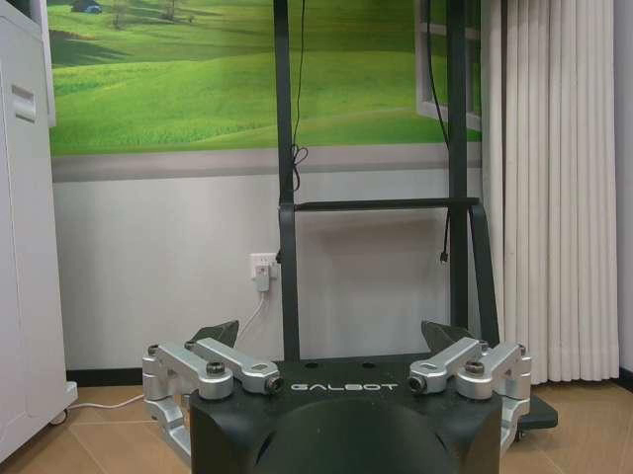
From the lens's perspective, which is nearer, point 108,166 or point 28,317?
point 28,317

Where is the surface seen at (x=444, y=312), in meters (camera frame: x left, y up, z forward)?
(-0.451, -0.246, 1.313)

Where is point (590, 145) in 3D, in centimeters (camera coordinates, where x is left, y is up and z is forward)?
(-82.5, 28.0, 113.4)

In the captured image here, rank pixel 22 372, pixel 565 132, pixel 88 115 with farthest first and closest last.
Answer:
pixel 88 115
pixel 565 132
pixel 22 372

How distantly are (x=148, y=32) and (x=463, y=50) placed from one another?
3.210 feet

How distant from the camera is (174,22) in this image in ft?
4.036

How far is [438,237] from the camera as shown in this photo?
1295mm

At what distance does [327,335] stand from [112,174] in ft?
2.913

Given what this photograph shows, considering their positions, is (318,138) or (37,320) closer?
(37,320)

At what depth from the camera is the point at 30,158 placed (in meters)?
0.932

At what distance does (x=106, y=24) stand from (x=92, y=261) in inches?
30.17

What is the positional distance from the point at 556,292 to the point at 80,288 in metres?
1.513

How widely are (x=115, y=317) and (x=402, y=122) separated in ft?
3.780

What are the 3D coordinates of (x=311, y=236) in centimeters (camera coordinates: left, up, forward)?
(0.2, 1.2, 128.6)

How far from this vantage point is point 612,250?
3.783ft

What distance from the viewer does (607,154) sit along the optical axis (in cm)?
113.7

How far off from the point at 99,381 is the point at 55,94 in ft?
3.138

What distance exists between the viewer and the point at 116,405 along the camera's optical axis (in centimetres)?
116.8

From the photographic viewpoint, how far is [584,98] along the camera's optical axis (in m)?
1.126

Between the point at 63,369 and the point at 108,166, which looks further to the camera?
the point at 108,166

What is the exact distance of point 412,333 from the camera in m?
1.313

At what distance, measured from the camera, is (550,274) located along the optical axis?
1.160 m

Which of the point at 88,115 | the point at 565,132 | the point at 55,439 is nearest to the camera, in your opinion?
the point at 55,439
